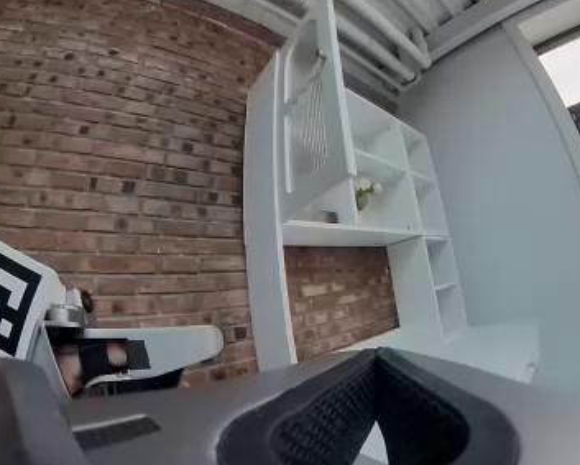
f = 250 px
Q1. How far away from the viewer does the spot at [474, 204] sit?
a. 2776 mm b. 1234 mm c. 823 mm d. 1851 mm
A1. b.

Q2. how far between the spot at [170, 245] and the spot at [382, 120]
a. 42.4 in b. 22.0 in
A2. a.

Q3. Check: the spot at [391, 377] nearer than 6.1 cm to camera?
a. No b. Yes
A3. a.

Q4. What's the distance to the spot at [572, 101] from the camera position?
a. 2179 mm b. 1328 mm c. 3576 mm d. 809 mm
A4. d.

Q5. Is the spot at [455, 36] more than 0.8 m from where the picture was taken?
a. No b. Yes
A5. b.

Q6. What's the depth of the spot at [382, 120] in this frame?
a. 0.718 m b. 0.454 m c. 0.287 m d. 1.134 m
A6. d.

